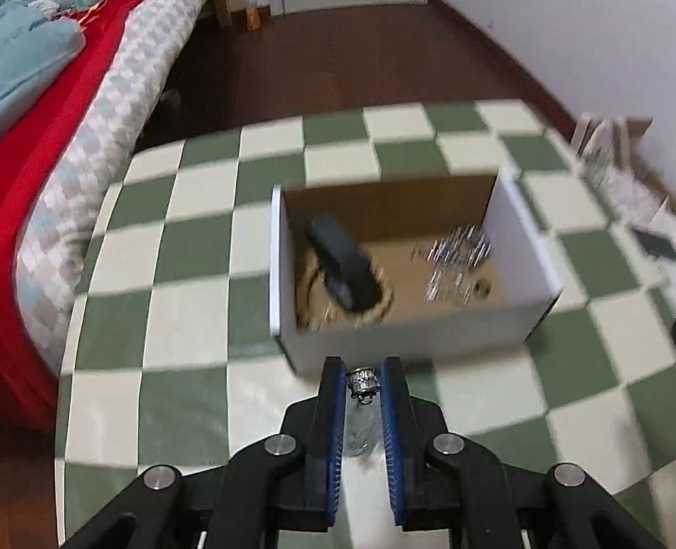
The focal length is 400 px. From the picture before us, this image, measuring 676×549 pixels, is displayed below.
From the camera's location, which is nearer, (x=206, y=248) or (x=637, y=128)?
(x=206, y=248)

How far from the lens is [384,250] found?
33.4 centimetres

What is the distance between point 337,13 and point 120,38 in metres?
1.565

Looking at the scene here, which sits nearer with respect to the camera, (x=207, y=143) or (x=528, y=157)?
(x=528, y=157)

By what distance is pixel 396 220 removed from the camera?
32.2 cm

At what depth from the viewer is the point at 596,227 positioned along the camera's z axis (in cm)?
33.6

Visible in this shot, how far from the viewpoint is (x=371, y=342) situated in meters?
0.238

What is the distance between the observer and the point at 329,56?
150.4cm

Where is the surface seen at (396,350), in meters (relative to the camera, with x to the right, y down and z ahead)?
(0.038, 0.050, 0.253)

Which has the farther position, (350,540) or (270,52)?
(270,52)

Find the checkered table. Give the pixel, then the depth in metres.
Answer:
[204, 407], 0.266 metres

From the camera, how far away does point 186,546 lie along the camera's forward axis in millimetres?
56

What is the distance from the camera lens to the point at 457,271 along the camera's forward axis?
317mm

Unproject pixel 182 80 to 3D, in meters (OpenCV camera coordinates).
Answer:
(-0.700, -0.849, 1.492)

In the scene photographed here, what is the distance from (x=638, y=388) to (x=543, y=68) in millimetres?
1322

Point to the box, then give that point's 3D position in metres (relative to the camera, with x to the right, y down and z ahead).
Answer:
(421, 335), at (0.052, 0.039, 0.240)

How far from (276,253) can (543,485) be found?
213mm

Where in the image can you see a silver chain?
(362, 382)

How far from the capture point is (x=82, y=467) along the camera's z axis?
0.772 feet

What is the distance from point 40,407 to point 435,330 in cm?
52.2
